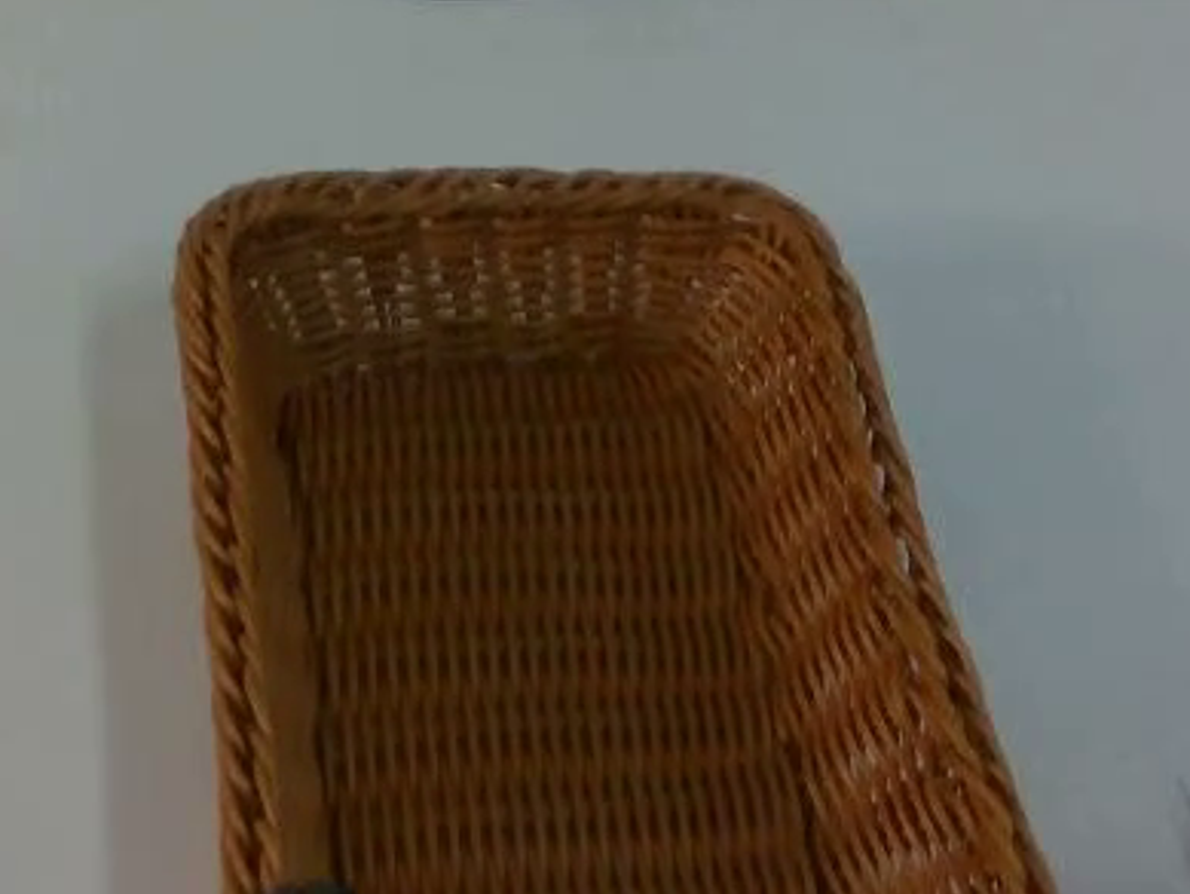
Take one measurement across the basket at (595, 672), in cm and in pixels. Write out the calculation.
Physical size ≈ 18.3 cm
Edge pixels: (216, 719), (966, 658)
Apparent size = √((966 - 216)² + (719 - 658)²) = 752 px
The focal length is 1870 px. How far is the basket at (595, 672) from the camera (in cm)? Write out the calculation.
Depth = focal length × physical size / apparent size = 1870 × 18.3 / 752 = 45.5 cm
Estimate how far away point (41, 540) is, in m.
0.52
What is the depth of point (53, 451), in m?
0.54
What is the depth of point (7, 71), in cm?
63.0
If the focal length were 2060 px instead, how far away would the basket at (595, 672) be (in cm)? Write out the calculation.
Depth = focal length × physical size / apparent size = 2060 × 18.3 / 752 = 50.1 cm
